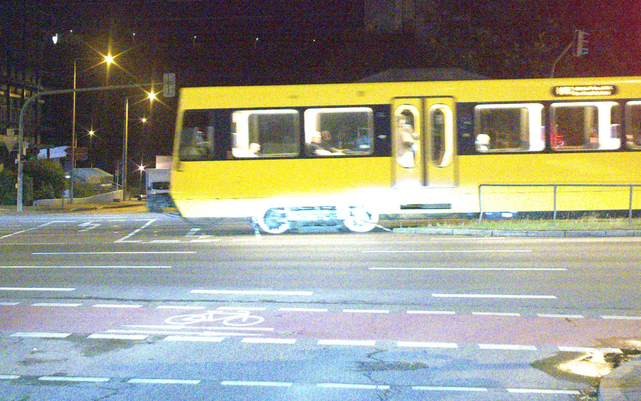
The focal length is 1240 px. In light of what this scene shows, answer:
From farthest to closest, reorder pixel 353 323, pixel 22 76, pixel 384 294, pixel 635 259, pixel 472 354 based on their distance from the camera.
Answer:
pixel 22 76, pixel 635 259, pixel 384 294, pixel 353 323, pixel 472 354

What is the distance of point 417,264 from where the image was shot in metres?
20.2

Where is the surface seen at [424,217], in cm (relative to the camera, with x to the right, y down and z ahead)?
(242, 39, 2890)

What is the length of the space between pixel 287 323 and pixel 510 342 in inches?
94.1

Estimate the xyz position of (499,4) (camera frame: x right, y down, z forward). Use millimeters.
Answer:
(8008, -8710, 55544)

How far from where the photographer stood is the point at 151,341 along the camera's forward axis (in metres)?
11.3

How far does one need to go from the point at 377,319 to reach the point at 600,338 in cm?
241

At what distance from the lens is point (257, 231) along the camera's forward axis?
28.9 metres

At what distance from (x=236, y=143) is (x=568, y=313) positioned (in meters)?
17.7

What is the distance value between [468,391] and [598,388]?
1091mm

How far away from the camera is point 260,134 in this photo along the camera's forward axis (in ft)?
92.8

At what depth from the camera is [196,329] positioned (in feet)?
40.1

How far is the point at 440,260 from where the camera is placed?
20.9m

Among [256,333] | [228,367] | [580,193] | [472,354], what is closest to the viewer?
[228,367]

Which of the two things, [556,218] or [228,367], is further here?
[556,218]

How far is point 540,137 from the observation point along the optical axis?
27.9 m

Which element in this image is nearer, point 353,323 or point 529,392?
point 529,392

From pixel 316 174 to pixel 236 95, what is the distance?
101 inches

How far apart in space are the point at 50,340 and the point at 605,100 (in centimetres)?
1905

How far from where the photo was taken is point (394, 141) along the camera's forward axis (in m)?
29.6

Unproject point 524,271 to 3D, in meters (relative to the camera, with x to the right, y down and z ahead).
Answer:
(3.09, 1.07, 18.80)

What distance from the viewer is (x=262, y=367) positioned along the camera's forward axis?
32.8 ft

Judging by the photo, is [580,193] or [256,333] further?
[580,193]
